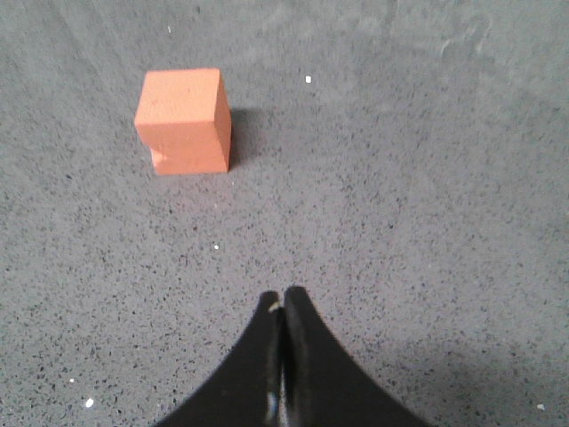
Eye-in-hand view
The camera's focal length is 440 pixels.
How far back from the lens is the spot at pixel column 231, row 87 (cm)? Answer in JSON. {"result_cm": 43}
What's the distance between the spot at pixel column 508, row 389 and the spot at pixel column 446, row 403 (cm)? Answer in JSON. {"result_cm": 4}
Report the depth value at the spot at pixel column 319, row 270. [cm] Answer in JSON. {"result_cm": 31}
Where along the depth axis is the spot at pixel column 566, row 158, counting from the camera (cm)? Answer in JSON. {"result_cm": 36}
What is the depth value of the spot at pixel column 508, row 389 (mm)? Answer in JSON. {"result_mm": 260}
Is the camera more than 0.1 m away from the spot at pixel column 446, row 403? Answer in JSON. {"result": true}
